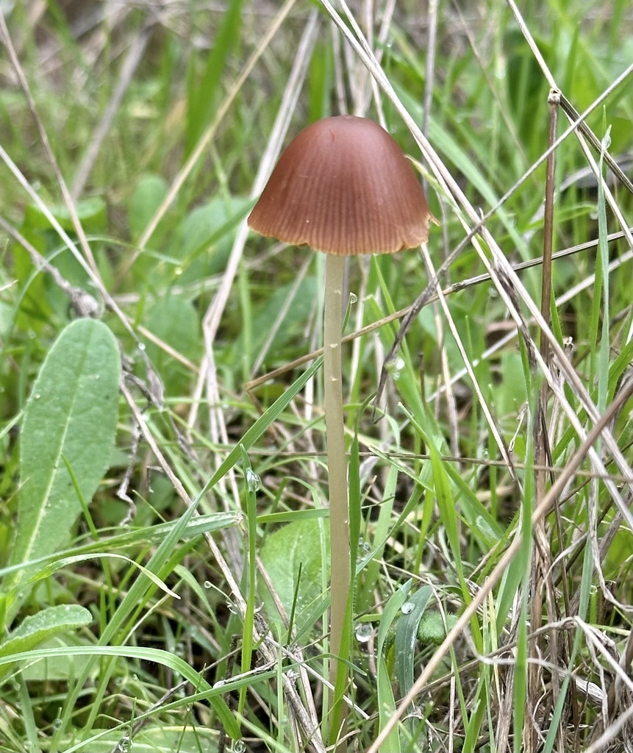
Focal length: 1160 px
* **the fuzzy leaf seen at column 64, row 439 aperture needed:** 1.6 cm
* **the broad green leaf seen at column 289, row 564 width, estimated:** 1.0 cm
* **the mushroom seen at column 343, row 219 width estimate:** 2.4 cm
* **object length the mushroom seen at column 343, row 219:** 7.6 cm
